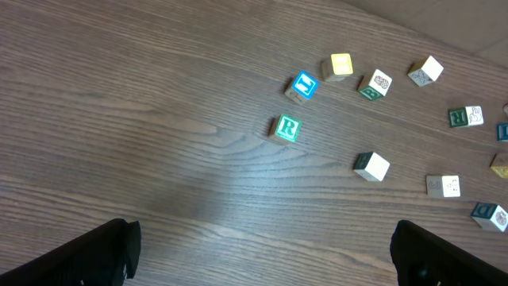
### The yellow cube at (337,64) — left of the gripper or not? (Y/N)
N

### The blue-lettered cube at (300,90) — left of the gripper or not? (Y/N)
N

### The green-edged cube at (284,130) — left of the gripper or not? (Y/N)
N

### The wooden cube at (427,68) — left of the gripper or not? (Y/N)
N

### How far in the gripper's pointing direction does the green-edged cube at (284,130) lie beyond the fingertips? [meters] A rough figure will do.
Approx. 0.24 m

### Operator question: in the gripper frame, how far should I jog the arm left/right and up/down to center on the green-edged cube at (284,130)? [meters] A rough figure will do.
Right 0.04 m and down 0.06 m

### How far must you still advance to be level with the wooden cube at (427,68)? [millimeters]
Approx. 336 mm

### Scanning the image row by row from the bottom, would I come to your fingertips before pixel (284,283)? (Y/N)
N

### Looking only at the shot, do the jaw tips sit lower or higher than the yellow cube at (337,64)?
Lower

